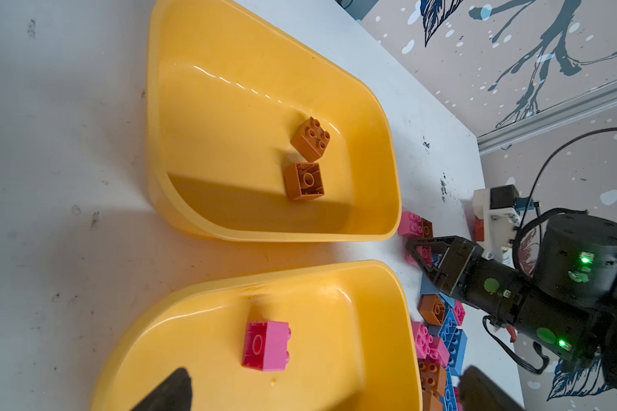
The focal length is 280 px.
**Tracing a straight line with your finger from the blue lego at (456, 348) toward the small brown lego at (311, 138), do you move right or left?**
left

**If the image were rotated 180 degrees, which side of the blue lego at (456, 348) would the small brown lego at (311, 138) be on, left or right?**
right

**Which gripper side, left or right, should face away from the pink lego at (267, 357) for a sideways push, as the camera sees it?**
right

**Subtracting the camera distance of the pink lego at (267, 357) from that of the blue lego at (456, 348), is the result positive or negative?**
positive

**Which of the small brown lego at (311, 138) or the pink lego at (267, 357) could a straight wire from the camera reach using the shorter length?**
the pink lego

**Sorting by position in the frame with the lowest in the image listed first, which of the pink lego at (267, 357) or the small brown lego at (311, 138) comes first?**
the pink lego

